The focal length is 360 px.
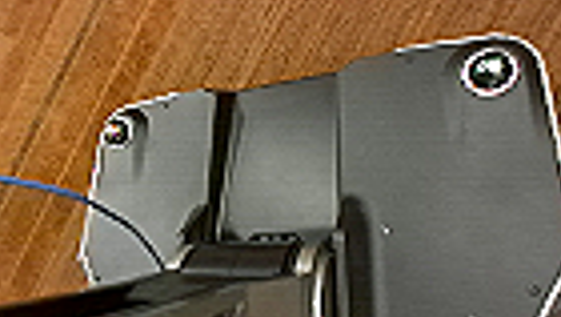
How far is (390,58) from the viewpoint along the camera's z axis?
17.49 inches

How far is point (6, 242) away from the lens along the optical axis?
110.1 cm

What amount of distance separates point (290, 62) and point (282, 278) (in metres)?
0.586

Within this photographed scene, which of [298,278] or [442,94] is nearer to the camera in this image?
[298,278]

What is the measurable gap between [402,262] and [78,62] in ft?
3.489

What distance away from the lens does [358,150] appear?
429mm

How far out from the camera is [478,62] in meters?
0.395

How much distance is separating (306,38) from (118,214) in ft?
1.661

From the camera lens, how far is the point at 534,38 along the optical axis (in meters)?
0.595

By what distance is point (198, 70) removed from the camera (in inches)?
34.97

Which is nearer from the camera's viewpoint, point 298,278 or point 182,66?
point 298,278

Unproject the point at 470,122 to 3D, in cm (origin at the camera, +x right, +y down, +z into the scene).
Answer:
(20.9, -4.0, 38.8)

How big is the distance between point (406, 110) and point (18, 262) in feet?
3.842

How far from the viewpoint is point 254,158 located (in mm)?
533

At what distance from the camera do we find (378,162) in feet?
1.360

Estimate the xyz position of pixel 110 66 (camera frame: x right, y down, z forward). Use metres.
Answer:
(-0.444, -0.242, 0.980)

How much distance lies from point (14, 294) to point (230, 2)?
1.015m

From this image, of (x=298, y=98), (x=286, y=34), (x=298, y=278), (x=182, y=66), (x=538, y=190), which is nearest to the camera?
(x=298, y=278)

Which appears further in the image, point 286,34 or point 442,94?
point 286,34

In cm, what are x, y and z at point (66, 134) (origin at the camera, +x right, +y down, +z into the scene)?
(-60.6, -6.8, 106.3)

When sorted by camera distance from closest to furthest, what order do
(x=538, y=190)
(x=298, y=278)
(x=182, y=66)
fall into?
(x=298, y=278), (x=538, y=190), (x=182, y=66)

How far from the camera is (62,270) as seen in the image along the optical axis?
1007 mm

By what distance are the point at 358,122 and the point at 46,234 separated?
1.000 meters
